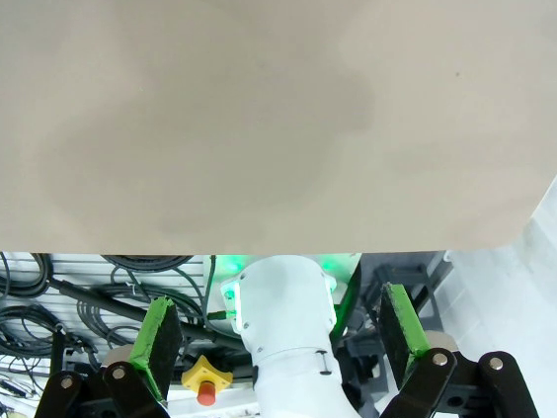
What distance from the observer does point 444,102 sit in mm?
217

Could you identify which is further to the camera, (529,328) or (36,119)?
(529,328)

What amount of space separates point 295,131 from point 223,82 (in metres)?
0.056

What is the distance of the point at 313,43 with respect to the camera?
194 millimetres

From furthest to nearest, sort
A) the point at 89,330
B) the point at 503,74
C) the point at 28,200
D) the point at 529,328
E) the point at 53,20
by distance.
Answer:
1. the point at 529,328
2. the point at 89,330
3. the point at 28,200
4. the point at 503,74
5. the point at 53,20

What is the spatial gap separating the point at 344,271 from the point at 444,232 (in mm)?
231

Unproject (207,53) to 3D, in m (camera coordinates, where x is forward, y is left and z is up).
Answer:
(0.195, 0.040, 0.091)

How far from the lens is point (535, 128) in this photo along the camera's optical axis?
227 mm

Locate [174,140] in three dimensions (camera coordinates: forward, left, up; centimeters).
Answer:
(22.8, 6.8, 4.5)

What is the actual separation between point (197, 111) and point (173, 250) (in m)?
0.125

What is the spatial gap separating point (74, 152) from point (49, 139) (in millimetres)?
22

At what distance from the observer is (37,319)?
1.817 ft

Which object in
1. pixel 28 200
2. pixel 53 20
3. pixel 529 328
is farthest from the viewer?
pixel 529 328

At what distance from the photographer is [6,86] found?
0.623 feet

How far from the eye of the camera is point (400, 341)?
0.106 metres

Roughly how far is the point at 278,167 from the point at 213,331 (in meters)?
0.430

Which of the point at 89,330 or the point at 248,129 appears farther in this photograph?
the point at 89,330

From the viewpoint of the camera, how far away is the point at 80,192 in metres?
0.249

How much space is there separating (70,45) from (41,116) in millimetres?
58

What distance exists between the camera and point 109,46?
0.186 metres

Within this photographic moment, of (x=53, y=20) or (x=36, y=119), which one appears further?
(x=36, y=119)

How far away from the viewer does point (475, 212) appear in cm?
27.6

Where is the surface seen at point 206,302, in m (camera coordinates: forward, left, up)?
(0.529, 0.109, -0.143)
